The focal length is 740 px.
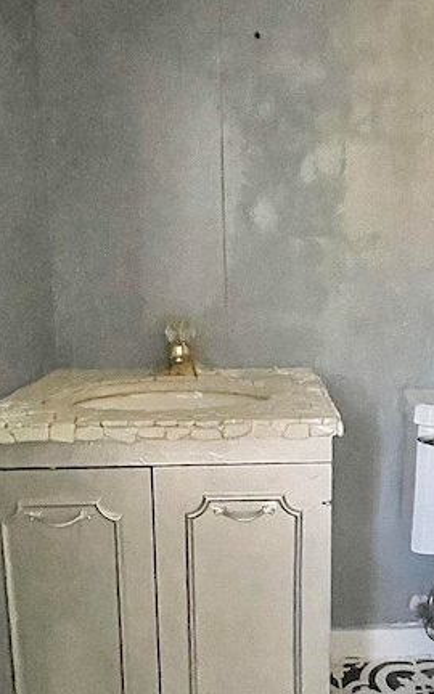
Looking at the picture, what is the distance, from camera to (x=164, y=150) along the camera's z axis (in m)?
1.87

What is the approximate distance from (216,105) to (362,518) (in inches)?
44.2

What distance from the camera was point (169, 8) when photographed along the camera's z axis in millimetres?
1822

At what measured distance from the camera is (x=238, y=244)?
6.19ft

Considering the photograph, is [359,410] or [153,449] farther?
[359,410]

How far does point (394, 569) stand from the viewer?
6.45ft

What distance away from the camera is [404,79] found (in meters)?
1.78

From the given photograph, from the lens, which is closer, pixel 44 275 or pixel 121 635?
pixel 121 635

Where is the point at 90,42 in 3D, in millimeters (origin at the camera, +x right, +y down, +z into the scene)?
(-279, -708, 1847)

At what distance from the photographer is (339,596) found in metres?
1.99

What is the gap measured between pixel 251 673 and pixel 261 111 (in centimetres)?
128

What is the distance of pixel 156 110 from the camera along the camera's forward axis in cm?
186

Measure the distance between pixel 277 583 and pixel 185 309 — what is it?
0.77 meters

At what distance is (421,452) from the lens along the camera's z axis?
5.58 feet

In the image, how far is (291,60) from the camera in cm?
181

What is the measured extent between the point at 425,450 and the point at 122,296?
84 cm

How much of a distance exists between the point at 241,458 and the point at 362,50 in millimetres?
1050

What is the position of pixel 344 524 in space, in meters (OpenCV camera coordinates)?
(0.35, 0.49, 1.96)

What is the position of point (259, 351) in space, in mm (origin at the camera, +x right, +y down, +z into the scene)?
(120, 14, 1923)

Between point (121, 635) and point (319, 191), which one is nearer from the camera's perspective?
point (121, 635)

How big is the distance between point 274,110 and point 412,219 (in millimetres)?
430
